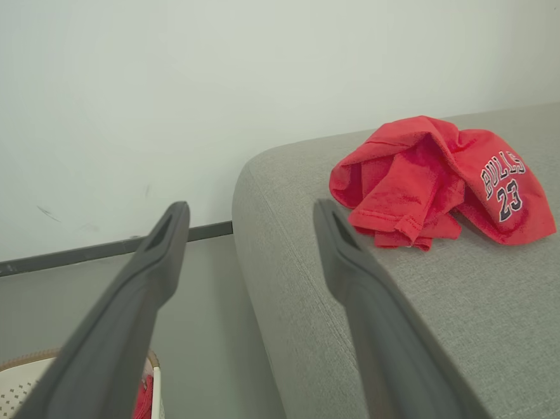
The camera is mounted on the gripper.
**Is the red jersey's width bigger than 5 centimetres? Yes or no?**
Yes

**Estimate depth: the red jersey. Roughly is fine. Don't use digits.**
Twenty-eight centimetres

